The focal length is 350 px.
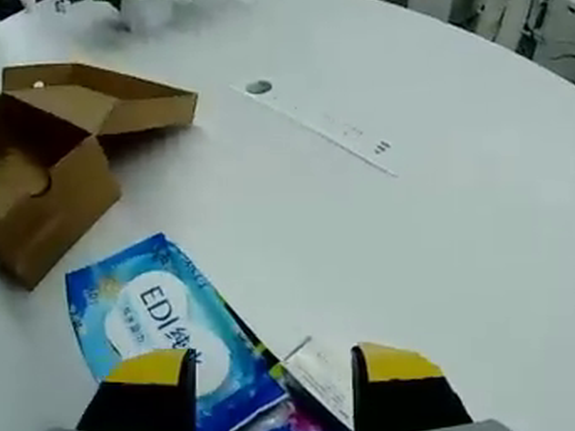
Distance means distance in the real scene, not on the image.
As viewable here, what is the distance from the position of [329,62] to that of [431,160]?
268 mm

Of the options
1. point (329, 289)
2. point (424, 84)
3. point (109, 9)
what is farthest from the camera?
point (109, 9)

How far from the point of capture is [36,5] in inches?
44.81

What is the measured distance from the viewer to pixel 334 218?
349mm

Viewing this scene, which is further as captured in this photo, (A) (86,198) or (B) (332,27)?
(B) (332,27)

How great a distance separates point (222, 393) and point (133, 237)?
7.65 inches

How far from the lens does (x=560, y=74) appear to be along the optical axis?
6.172ft

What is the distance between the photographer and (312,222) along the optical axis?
34.6 cm

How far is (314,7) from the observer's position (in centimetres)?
76.1

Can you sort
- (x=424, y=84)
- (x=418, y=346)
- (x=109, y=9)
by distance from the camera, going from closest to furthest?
(x=418, y=346)
(x=424, y=84)
(x=109, y=9)

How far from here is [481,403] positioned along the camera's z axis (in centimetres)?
22.7

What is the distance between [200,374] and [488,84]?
0.629 metres

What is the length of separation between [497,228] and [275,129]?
0.291m

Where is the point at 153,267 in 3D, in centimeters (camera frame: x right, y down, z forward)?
(-10.8, 4.3, 27.1)

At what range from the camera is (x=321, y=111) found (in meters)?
0.463

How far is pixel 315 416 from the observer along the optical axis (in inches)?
7.85

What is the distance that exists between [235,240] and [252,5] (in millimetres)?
702

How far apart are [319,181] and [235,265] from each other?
0.433 ft

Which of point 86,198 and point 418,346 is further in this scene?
point 86,198

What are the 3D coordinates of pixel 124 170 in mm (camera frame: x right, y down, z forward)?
(-197, -54, 396)

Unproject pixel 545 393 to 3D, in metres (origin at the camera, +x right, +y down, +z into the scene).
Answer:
(0.230, 0.161, 0.222)

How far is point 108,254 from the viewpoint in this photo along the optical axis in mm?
320
